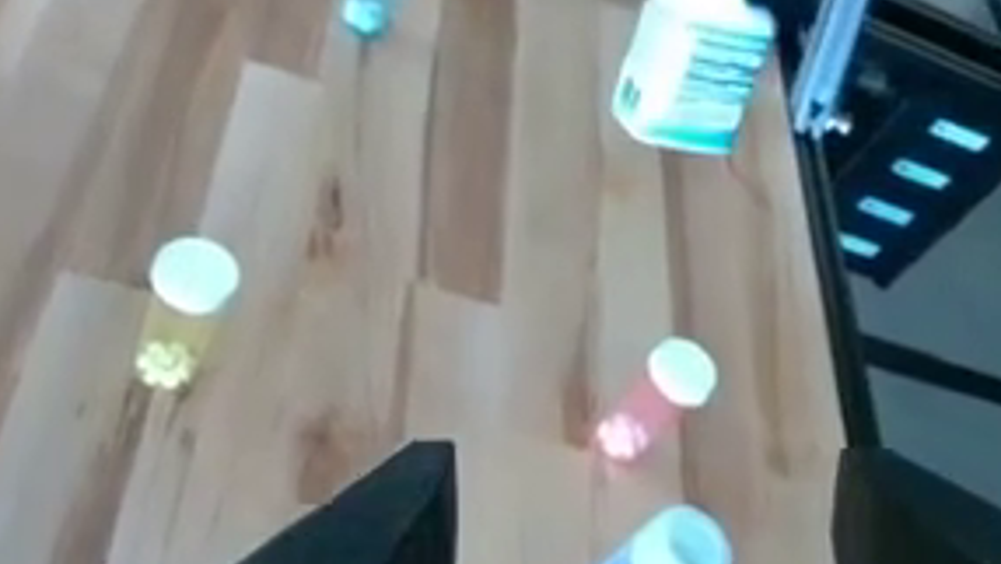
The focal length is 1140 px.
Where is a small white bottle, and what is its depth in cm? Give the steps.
Pixel: (701, 47)
Edge pixels: (637, 22), (763, 65)
Size in pixels = √((763 − 637)² + (65 − 22)²) = 133 px
Actual size ≈ 5.5 cm
Depth = focal length × actual size / size in pixels = 1140 × 5.5 / 133 = 47.1 cm
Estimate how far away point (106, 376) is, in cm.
40.4
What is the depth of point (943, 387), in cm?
191.8
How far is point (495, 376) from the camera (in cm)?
47.8
